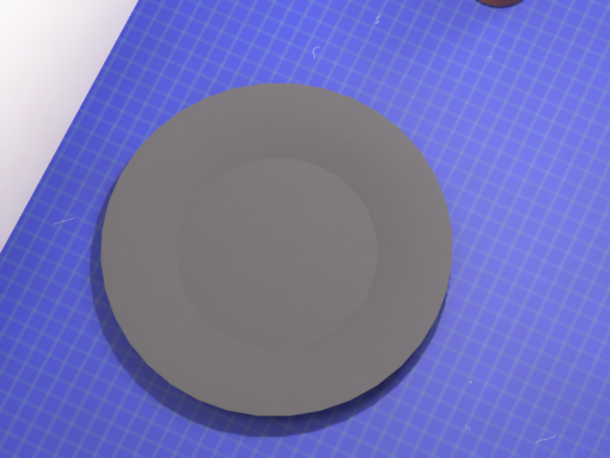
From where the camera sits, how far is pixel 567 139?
1690 mm

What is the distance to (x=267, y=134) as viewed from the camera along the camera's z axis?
168.7 cm

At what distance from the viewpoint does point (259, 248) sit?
166.6 cm

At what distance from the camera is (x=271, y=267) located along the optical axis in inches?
65.40

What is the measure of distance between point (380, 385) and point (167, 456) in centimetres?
14.7

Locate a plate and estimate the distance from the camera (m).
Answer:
(276, 249), 1.665 m

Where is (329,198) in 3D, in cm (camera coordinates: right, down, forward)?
(1.6, -2.1, 167.6)

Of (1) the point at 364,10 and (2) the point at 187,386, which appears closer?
(2) the point at 187,386

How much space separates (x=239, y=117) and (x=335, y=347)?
0.174 metres

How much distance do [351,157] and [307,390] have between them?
0.544ft

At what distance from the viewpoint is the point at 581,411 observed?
162.6cm

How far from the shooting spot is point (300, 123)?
1.687 meters

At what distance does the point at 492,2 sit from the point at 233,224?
23.7 cm

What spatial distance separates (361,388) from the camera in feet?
5.308

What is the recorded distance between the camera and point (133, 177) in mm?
1673

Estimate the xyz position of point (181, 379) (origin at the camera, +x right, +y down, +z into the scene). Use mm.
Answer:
(-81, 98, 1624)
